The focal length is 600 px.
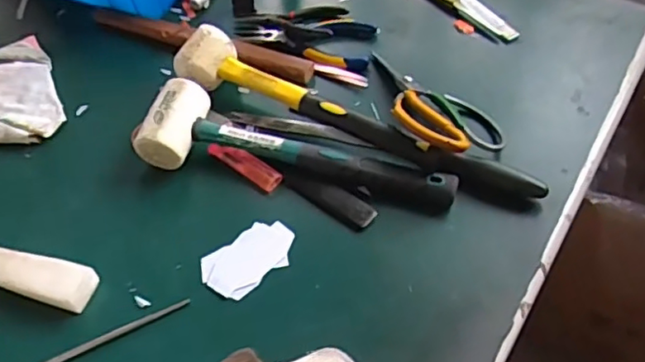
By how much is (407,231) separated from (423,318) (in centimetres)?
8.1

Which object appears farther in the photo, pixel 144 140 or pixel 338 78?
pixel 338 78

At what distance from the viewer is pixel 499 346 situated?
43.5 centimetres

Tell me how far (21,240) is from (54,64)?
0.769ft

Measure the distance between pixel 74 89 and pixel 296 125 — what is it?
245mm

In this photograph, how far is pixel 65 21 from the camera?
719mm

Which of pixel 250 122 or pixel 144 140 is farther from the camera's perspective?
pixel 250 122

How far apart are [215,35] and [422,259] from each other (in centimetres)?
29.8

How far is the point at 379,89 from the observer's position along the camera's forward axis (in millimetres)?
626

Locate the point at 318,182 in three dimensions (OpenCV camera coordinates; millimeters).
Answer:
(-3, 1, 526)

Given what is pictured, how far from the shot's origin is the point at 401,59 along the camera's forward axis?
681 millimetres

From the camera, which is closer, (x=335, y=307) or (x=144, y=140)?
(x=335, y=307)

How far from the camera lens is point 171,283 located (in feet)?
1.574

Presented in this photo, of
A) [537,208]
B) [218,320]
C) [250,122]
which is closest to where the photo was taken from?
[218,320]

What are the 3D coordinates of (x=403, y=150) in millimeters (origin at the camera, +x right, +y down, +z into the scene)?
(69, -26, 512)

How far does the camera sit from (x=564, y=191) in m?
0.510

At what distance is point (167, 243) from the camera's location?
50.4cm

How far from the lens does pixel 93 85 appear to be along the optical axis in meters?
0.635

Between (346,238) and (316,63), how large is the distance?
214 millimetres

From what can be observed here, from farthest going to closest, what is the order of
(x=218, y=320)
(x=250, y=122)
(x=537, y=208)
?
(x=250, y=122), (x=537, y=208), (x=218, y=320)

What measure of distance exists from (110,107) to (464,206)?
368 millimetres

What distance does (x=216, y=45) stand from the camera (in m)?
0.588

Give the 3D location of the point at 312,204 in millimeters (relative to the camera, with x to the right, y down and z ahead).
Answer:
(-9, 20, 518)
